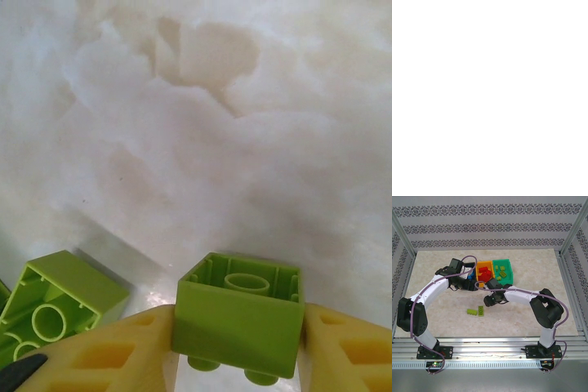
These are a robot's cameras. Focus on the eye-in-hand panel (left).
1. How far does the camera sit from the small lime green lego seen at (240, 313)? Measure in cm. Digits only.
8.0
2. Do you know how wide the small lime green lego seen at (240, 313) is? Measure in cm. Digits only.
3.1
